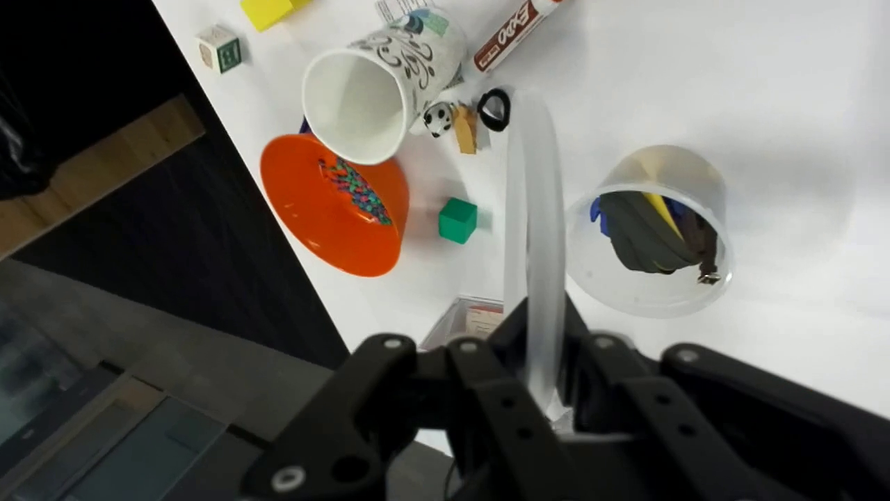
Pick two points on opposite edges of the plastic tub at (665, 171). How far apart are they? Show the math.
Physical size ≈ 12.3 cm
Edges: (637, 151), (656, 317)
Size in the image = √((656 − 637)² + (317 − 151)²) = 167 px
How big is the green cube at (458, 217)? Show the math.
Physical size ≈ 4.0 cm
Edges: (450, 239), (464, 201)
Size in the image = √((464 − 450)² + (239 − 201)²) = 40 px
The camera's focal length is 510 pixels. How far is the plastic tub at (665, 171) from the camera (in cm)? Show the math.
Depth = focal length × physical size / size in the image = 510 × 12.3 / 167 = 37.6 cm
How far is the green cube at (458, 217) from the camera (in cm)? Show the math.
Depth = focal length × physical size / size in the image = 510 × 4.0 / 40 = 51.0 cm
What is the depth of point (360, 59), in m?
0.378
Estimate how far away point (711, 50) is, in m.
0.315
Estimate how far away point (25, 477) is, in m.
4.513
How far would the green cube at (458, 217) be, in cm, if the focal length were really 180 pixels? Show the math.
Depth = focal length × physical size / size in the image = 180 × 4.0 / 40 = 18.0 cm
